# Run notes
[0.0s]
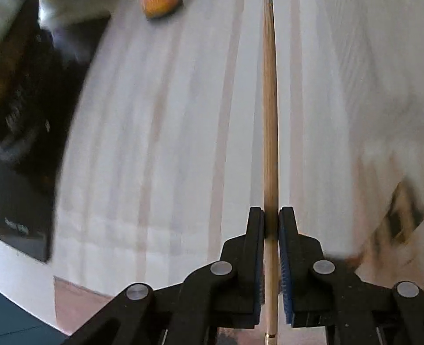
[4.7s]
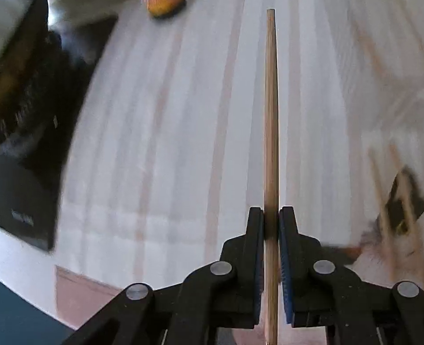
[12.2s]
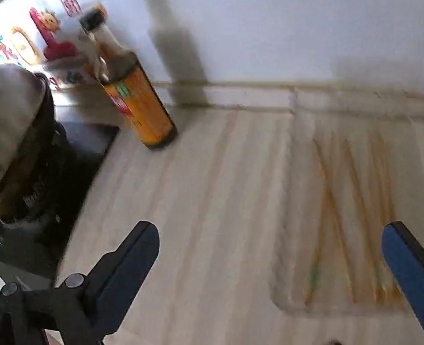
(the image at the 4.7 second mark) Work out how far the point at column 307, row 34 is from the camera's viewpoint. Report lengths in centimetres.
29.7

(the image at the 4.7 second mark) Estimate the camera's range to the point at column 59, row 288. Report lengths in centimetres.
30.4

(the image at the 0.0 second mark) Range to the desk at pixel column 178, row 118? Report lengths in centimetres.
31.5

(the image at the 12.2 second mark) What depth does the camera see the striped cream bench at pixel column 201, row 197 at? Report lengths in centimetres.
38.1

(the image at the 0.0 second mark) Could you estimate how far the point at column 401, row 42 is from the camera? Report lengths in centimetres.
26.7

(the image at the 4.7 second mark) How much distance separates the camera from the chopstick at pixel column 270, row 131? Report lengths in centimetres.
12.9

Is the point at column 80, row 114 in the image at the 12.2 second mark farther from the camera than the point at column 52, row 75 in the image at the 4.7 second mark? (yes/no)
Yes.

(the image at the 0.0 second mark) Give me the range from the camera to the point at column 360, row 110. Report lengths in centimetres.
26.5

